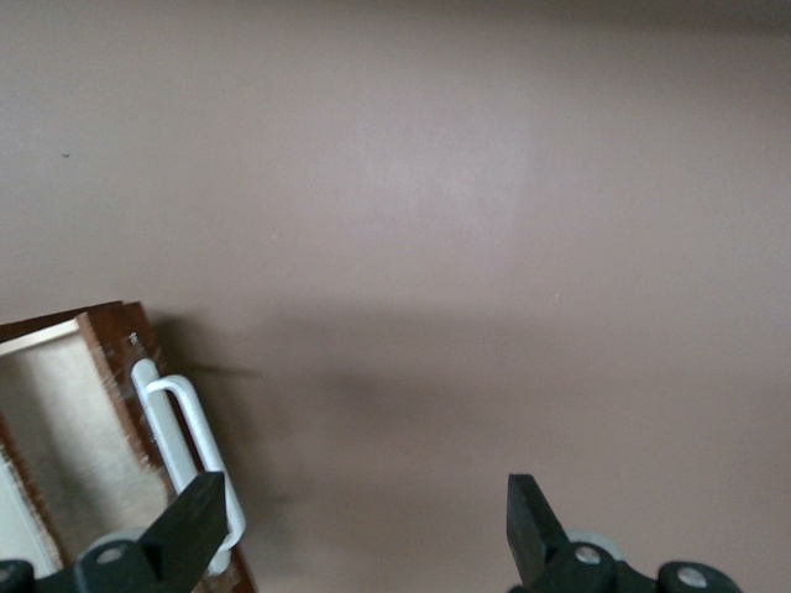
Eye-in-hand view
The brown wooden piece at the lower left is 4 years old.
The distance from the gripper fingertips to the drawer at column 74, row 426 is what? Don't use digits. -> Forty-three centimetres
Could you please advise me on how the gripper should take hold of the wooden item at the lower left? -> Close the fingers gently around its white handle and move it slowly, without scraping the wood.
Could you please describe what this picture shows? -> A brown wooden piece with a white handle sits at the lower left against a plain pinkish-beige surface, with two black gripper fingers at the bottom edge.
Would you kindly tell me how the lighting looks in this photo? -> Rather dim, with soft shadows.
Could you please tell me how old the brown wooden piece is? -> The brown wooden piece is 4 years old.
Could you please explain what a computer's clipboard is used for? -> It temporarily holds copied or cut content so that it can be pasted elsewhere.
